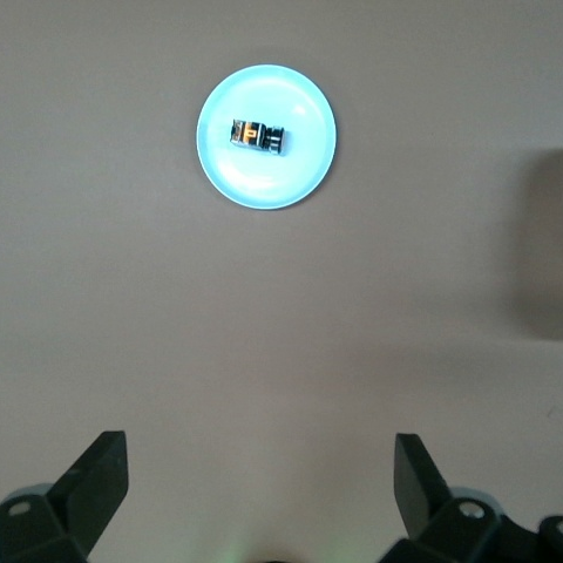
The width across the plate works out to 18.4 cm.
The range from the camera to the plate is 60.2 cm.
